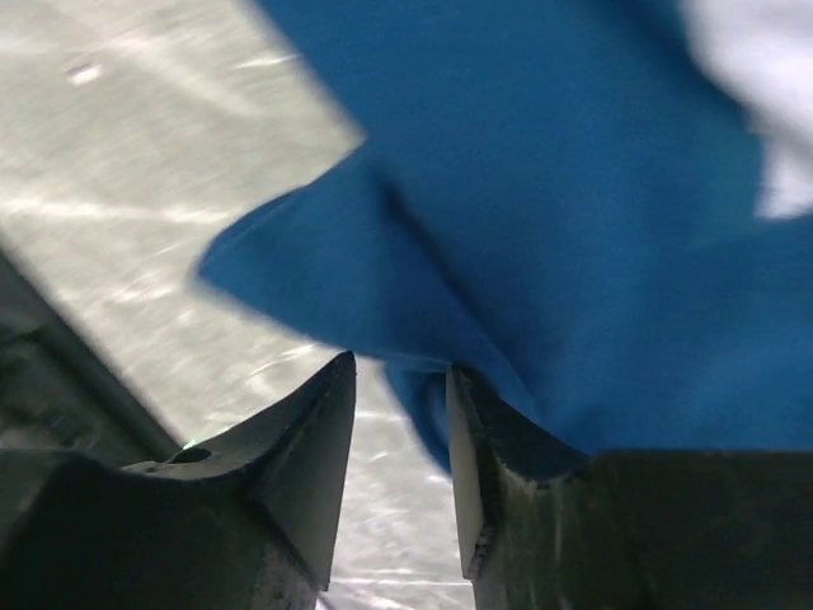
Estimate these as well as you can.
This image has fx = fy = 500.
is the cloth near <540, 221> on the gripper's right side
yes
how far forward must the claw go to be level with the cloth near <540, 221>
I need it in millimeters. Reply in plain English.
Only counting the approach direction, the cloth near <540, 221> is forward of the fingertip plane by 31 millimeters.
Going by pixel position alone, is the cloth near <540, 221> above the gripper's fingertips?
Yes.
